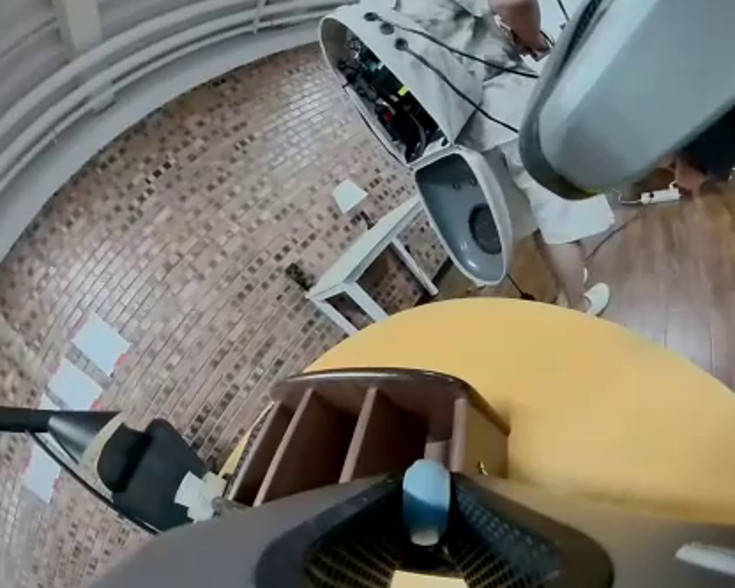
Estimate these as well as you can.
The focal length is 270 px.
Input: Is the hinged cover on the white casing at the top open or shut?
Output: Hanging open
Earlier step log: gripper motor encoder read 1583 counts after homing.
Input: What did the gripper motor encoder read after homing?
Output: It read 1583 counts after homing.
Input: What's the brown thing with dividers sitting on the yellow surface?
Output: It's a brown organizer box with several compartments.
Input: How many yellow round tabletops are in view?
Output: One
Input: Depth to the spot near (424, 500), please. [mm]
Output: 82 millimeters
